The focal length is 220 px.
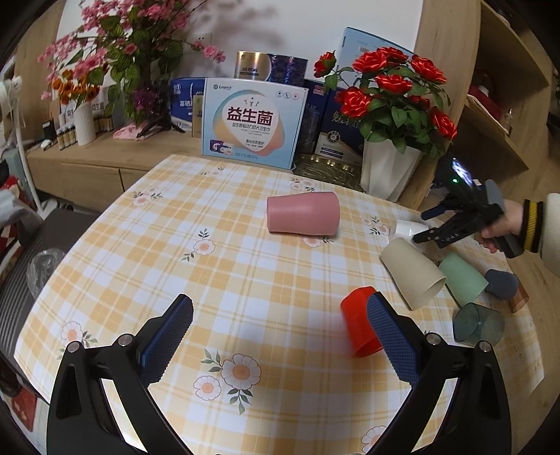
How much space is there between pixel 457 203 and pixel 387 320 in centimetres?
32.6

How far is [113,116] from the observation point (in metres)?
0.69

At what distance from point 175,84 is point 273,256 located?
77.1 centimetres

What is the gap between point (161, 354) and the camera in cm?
7.1

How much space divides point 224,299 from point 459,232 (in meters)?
0.34

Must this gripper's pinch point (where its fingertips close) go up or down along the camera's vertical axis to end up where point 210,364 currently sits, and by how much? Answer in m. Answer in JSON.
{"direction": "down", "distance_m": 0.098}

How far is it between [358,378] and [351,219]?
0.30 metres

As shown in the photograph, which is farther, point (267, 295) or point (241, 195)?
point (241, 195)

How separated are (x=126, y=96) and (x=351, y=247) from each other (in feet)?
3.09

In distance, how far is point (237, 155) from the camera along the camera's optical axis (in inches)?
22.92

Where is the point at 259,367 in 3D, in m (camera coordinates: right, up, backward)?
(-0.019, -0.137, -0.188)

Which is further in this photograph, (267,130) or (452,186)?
(267,130)

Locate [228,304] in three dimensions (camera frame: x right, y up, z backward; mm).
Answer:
(-58, -84, -237)

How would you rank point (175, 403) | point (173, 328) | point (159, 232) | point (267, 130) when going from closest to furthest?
point (173, 328) < point (175, 403) < point (159, 232) < point (267, 130)

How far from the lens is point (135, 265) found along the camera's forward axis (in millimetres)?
244

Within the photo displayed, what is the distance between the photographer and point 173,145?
0.63 metres

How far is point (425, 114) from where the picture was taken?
32.8cm

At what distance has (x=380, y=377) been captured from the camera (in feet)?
0.62

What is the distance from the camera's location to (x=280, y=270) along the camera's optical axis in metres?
0.29

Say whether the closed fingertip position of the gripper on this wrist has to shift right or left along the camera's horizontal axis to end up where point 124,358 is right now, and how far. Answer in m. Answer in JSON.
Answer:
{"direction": "left", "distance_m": 0.056}

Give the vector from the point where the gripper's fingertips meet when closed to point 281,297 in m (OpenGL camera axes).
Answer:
(0.004, -0.045, -0.128)

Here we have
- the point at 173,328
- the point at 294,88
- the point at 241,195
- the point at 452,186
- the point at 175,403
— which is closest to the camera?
the point at 173,328

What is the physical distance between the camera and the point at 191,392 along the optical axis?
152 millimetres

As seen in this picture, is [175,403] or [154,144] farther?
[154,144]

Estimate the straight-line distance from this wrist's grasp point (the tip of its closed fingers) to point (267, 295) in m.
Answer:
0.13

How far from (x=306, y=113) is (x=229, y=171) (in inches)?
12.72

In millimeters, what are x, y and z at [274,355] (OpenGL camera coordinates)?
(-4, -129, -201)
